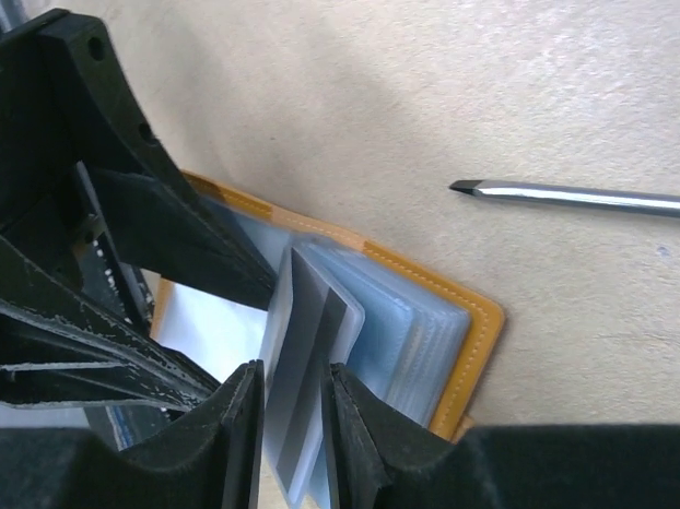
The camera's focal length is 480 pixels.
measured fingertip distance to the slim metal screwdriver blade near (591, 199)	4 in
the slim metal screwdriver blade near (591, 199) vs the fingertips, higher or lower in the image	higher
